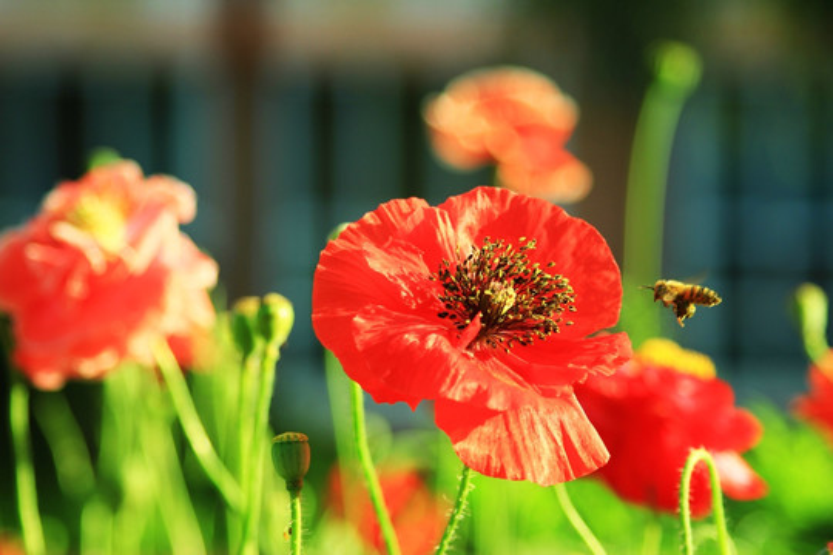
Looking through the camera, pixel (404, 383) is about 34.9 centimetres away.
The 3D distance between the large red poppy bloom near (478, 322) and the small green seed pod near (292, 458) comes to 4.9 centimetres.
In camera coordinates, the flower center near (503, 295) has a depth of 38.2 centimetres.
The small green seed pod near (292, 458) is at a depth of 35.7 centimetres.
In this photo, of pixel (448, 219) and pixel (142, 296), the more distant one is pixel (142, 296).
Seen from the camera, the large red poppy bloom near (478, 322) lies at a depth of 36.6 centimetres.
